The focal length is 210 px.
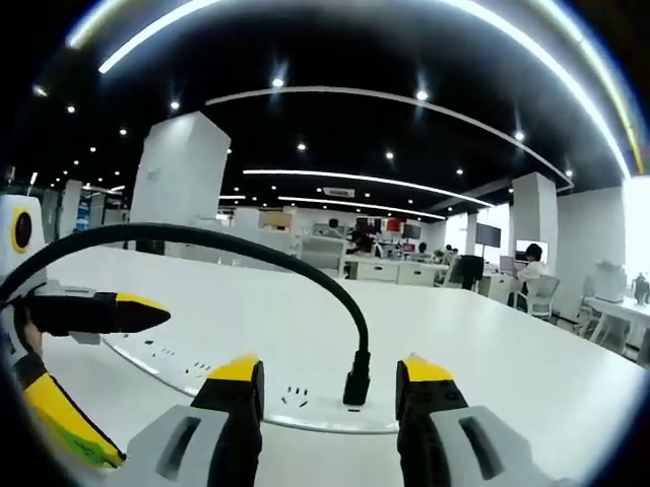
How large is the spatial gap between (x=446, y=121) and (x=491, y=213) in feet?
11.928

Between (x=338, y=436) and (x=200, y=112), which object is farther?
(x=200, y=112)

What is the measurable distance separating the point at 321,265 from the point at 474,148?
344.8 centimetres

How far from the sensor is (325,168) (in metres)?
4.611

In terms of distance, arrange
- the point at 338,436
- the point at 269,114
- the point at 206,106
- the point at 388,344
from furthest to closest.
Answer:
1. the point at 269,114
2. the point at 206,106
3. the point at 388,344
4. the point at 338,436

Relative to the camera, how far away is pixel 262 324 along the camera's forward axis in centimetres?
28.0

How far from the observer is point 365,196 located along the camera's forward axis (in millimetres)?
4894

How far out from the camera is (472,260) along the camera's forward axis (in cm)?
174.7

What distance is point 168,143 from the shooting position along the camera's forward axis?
1952 millimetres

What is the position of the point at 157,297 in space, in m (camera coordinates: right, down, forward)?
(-0.301, 0.072, 0.289)

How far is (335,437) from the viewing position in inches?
4.01

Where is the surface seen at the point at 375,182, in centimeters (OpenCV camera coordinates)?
(108.3, -170.3, 459.4)

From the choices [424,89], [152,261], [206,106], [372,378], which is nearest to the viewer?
[372,378]

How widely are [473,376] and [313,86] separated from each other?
275.2 cm

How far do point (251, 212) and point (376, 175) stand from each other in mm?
3548

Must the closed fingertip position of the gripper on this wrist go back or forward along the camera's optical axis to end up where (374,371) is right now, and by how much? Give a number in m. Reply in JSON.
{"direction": "forward", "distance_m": 0.060}

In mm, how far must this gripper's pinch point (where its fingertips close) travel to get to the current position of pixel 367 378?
33

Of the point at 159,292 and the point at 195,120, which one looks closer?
the point at 159,292

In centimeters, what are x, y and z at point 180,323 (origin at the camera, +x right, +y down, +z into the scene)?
(-19.4, 8.7, 22.6)

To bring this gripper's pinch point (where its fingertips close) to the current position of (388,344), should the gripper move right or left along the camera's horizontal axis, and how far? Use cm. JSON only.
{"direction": "right", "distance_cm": 6.7}

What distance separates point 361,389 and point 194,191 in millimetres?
3017

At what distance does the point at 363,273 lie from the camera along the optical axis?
2.048 m

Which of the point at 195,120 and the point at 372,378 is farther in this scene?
the point at 195,120

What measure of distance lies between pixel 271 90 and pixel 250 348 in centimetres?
279.0

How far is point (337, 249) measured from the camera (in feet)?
6.467

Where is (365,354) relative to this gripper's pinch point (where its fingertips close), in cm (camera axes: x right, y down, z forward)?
(1.3, 0.9, 0.2)

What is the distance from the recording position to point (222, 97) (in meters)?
2.009
